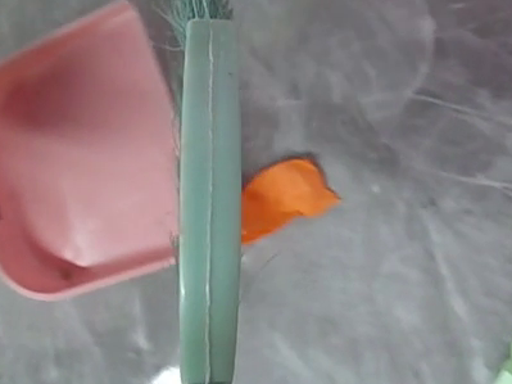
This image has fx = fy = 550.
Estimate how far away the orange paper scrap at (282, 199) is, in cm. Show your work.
Physical span ≈ 3.4 cm
Edge pixels: (269, 167), (291, 221)
Span in pixels = √((291 − 269)² + (221 − 167)²) = 58 px
Distance from the camera = focal length × physical span / span in pixels = 550 × 3.4 / 58 = 32.2 cm
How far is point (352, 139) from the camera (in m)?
0.306
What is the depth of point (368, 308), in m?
0.290
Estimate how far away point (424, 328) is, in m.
0.274
